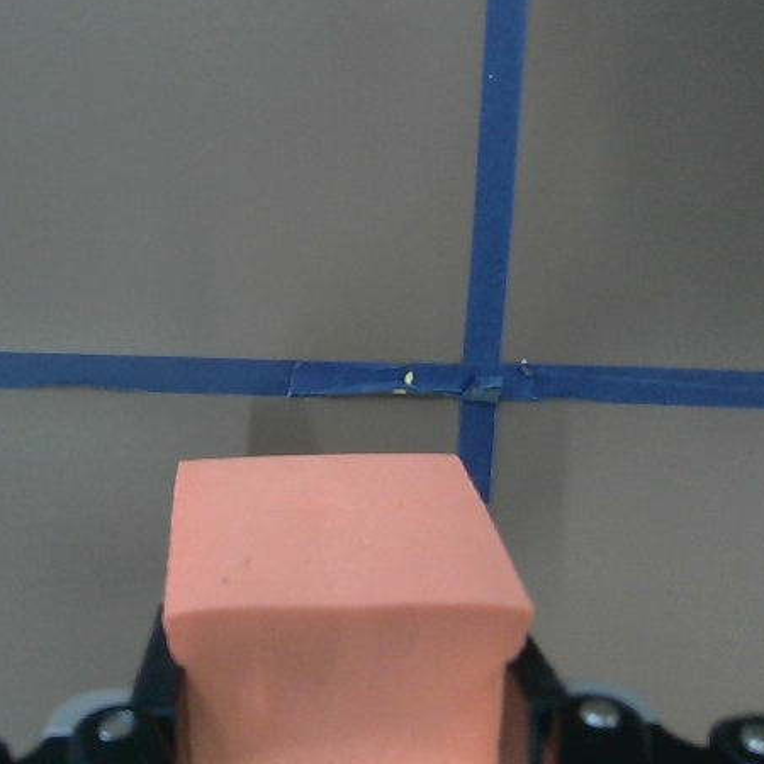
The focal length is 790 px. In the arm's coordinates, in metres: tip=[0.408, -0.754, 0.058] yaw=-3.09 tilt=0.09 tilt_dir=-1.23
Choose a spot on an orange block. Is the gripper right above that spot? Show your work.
Orange block: pixel (347, 603)
Going straight down, the gripper lands at: (332, 643)
Error right in the picture ~ 0.003 m
Error up in the picture ~ 0.013 m
Picture right, in the arm's axes = (cos(yaw), sin(yaw)) = (cos(-3.09), sin(-3.09)) = (-0.999, -0.052)
Picture up, in the arm's axes = (-sin(yaw), cos(yaw)) = (0.052, -0.999)
Move = error right * picture right + error up * picture up = 0.003 * (-0.999, -0.052) + 0.013 * (0.052, -0.999) = (-0.002, -0.013) m
Goal = tip + move = (0.408, -0.754) + (-0.002, -0.013) = (0.406, -0.767) m
Distance to move = sqrt((-0.002)**2 + (-0.013)**2) = 0.013 m
Lined up (within 0.02 m)? 0.013 < 0.02, so yes
